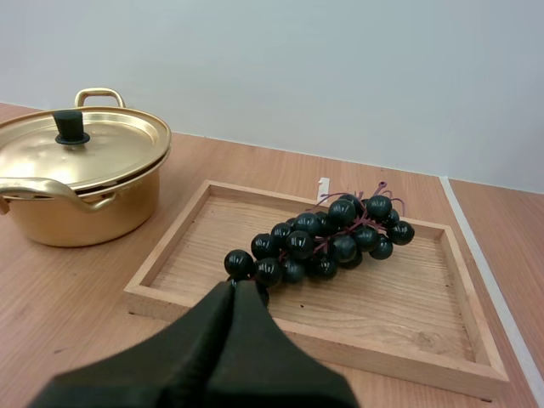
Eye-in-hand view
> i need the depth for the wooden tray near <408, 301>
A rough figure will do. Tell me briefly.
The range from the camera to the wooden tray near <408, 301> is 11 inches.
> i need the depth for pixel <25, 263>
A rough figure will do. Tell me briefly.
The range from the camera to pixel <25, 263> is 11 inches.
> i need the depth for pixel <523, 69>
A rough figure will do. Tell me briefly.
The range from the camera to pixel <523, 69> is 15 inches.
